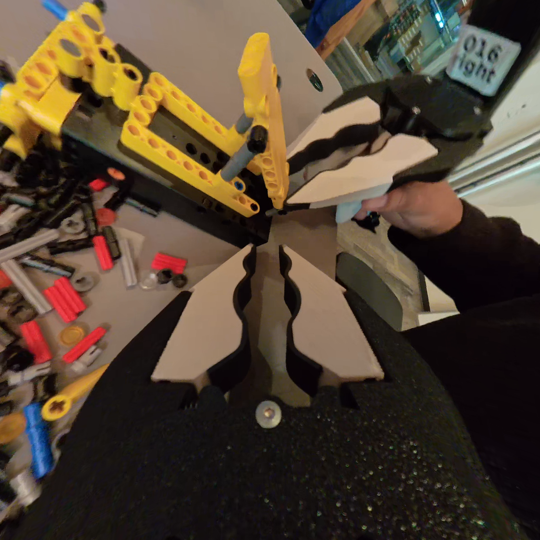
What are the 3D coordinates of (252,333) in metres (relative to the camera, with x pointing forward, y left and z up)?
(0.149, 0.011, -0.041)

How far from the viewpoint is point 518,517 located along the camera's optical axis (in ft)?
0.437

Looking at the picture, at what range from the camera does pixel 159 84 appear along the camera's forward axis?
106 millimetres

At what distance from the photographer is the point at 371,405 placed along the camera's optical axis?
0.057 meters

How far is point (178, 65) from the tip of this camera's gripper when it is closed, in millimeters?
155

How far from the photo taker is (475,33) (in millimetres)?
140

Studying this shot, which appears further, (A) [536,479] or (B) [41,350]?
(A) [536,479]

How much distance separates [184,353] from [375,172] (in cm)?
13.9

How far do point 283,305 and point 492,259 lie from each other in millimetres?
236

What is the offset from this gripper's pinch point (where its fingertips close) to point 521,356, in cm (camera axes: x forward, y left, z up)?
(1.5, -18.6, -7.9)

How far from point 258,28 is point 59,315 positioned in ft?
1.120

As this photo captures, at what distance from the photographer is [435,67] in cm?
269.1

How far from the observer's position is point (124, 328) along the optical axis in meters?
0.106

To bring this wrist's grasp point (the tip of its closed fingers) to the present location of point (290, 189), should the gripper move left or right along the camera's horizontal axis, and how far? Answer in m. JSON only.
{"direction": "right", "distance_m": 0.019}

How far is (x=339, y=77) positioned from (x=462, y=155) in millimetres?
3195

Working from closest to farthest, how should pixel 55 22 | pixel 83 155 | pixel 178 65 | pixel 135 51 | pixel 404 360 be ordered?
pixel 404 360 → pixel 83 155 → pixel 55 22 → pixel 135 51 → pixel 178 65

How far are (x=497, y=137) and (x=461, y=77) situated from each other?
3121 millimetres

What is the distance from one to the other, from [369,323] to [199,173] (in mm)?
103

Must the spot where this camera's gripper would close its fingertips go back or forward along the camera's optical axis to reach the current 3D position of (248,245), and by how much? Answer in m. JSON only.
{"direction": "back", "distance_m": 0.023}

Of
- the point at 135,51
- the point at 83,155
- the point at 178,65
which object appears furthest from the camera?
the point at 178,65

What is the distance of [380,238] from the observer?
2.132 m

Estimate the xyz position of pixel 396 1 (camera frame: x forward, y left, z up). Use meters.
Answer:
(4.367, -2.442, 5.180)

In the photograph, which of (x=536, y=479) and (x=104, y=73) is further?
(x=536, y=479)

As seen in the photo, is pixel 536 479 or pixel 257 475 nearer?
pixel 257 475

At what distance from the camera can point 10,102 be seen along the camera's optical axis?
7.6 centimetres

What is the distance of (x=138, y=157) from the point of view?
0.331 feet

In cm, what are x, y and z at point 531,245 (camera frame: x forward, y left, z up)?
(23.6, -27.2, 2.5)
